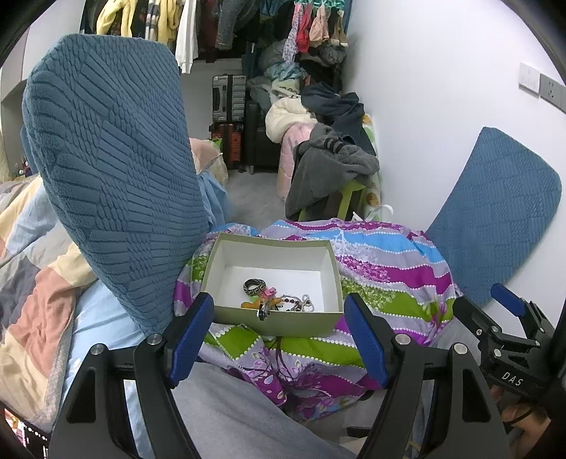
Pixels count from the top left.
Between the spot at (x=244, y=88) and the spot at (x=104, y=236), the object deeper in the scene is the spot at (x=244, y=88).
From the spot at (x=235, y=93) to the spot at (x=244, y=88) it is 0.07 meters.
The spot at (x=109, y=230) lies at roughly 0.18 meters from the camera.
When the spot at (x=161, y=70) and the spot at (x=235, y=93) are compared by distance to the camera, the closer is the spot at (x=161, y=70).
